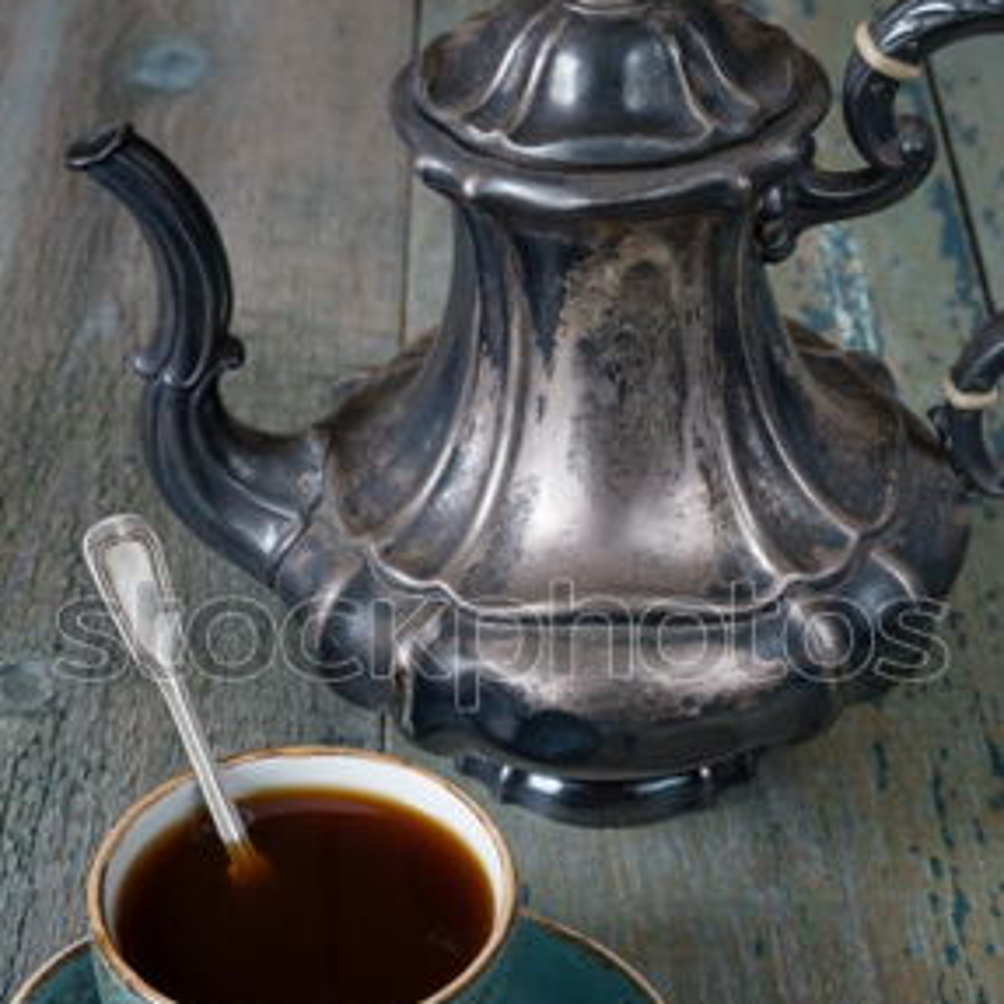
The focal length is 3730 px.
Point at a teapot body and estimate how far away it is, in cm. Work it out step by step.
Location: (620, 515)
Endpoints: (285, 557), (956, 495)
Size in pixels = √((956 - 285)² + (557 - 495)²) = 674 px
Real size ≈ 14.8 cm
Distance from the camera = focal length × real size / size in pixels = 3730 × 14.8 / 674 = 81.9 cm
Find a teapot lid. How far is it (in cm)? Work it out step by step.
Location: (613, 40)
Endpoints: (414, 68), (785, 33)
Size in pixels = √((785 - 414)² + (68 - 33)²) = 373 px
Real size ≈ 7.8 cm
Distance from the camera = focal length × real size / size in pixels = 3730 × 7.8 / 373 = 78.0 cm
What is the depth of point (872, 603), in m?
0.832
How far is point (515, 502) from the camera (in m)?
0.819
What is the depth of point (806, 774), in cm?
88.7
